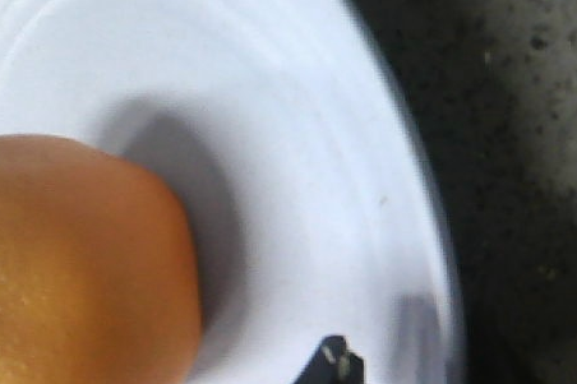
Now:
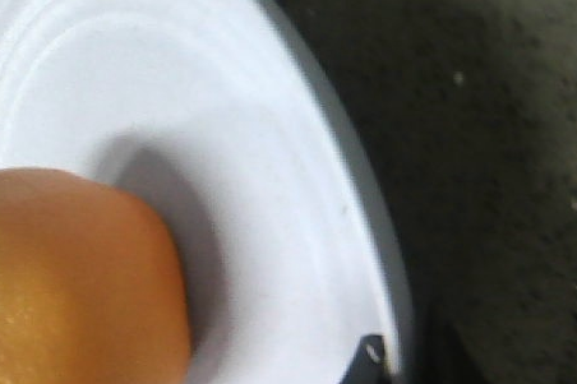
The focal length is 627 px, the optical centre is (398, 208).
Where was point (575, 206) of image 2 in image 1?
[485, 65]
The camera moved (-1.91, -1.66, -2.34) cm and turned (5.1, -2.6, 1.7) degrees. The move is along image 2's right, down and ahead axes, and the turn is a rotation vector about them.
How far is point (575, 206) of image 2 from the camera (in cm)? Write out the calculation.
Same point in image 1: (485, 65)
Lens distortion: small
With the camera's turn undone = (485, 65) rotated by (-5.1, 2.6, -1.7) degrees = (509, 119)
Shift in y = 119 - 206 = -87 px
Pixels from centre = 119 - 208 = -89 px
Depth = (focal length · move down - pixels from centre · move ahead) / shift = (627 · (-1.66) - (-89) · (-2.34)) / (-87) = (-1040.82 - 208.26) / (-87) = -1249.08 / (-87) = 14.4 cm
